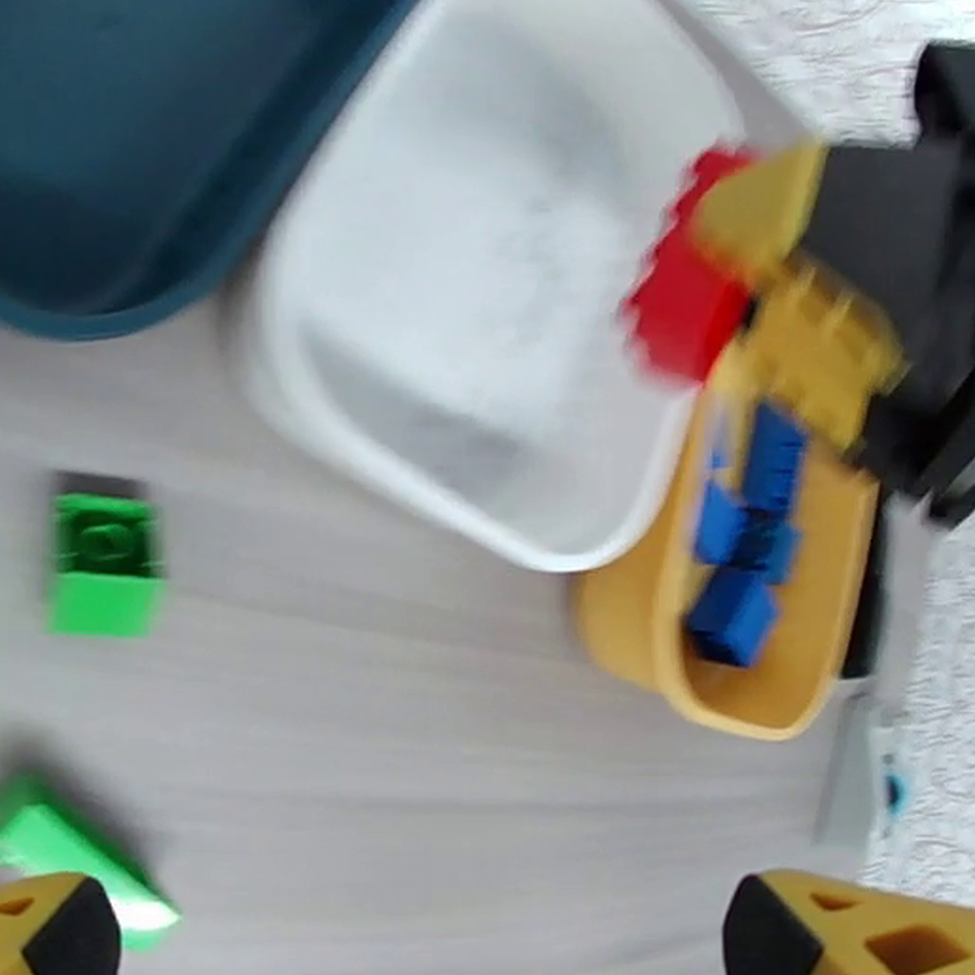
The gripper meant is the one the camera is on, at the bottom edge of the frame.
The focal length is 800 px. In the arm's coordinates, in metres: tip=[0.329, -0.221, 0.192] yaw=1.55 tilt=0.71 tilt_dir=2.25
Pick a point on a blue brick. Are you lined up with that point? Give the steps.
Blue brick: pixel (731, 620)
Where the gripper would land if it went straight down: (87, 684)
Offset right in the picture ≈ 0.291 m
Offset up in the picture ≈ 0.007 m
Picture right, in the arm's axes = (cos(yaw), sin(yaw)) = (cos(1.55), sin(1.55)) = (0.021, 1.000)
Picture up, in the arm's axes = (-sin(yaw), cos(yaw)) = (-1.000, 0.021)
Move = offset right × picture right + offset up × picture up = 0.291 × (0.021, 1.000) + 0.007 × (-1.000, 0.021) = (-0.001, 0.291) m
Target = tip + move = (0.329, -0.221) + (-0.001, 0.291) = (0.328, 0.070) m
Length of the move = √((-0.001)² + 0.291²) = 0.291 m
Lined up (within 0.02 m)? 0.291 ≥ 0.02, so no
